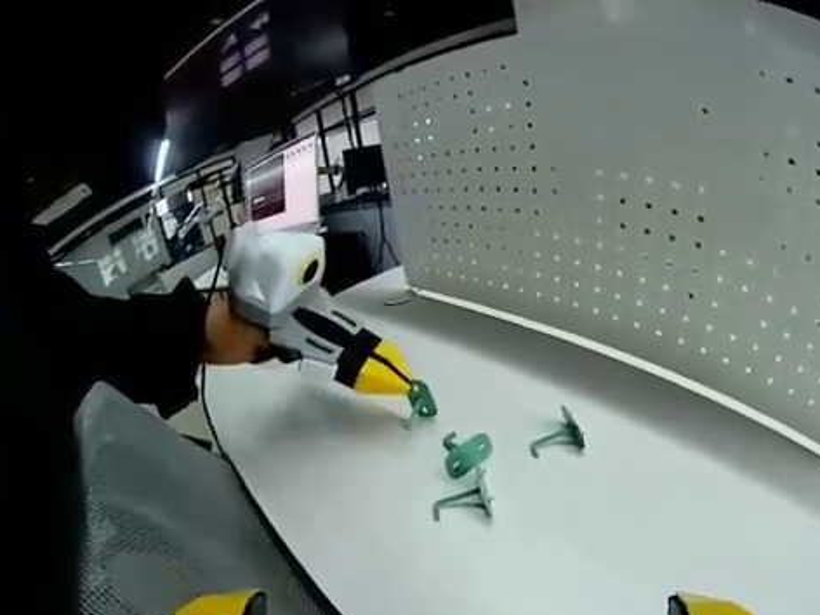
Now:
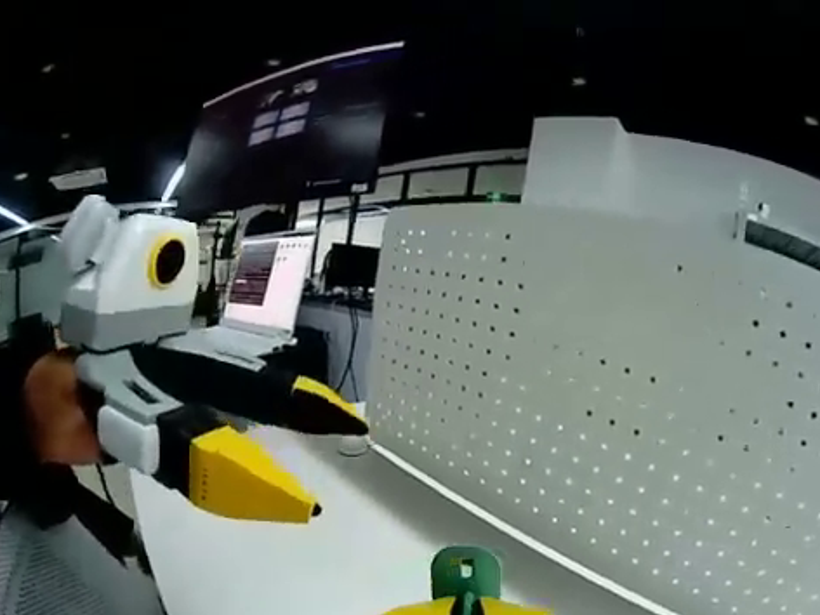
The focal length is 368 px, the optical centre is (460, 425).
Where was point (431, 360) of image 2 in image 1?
[457, 194]
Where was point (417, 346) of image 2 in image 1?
[446, 188]
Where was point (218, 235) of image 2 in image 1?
[224, 184]
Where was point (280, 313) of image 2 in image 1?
[307, 211]
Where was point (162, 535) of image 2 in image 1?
[238, 422]
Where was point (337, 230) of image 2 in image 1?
[344, 139]
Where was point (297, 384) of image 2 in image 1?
moved
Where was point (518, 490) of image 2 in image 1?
[566, 291]
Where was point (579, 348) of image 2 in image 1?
[586, 143]
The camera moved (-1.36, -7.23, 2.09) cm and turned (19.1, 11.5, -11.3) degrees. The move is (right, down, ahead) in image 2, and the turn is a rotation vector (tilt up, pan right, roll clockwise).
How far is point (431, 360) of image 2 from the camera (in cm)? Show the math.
In image 1: (457, 194)
Lens distortion: too large to triangulate
Estimated depth ≈ 46.0 cm
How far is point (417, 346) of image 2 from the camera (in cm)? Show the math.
In image 1: (446, 188)
Lens distortion: too large to triangulate
Estimated depth ≈ 47.3 cm
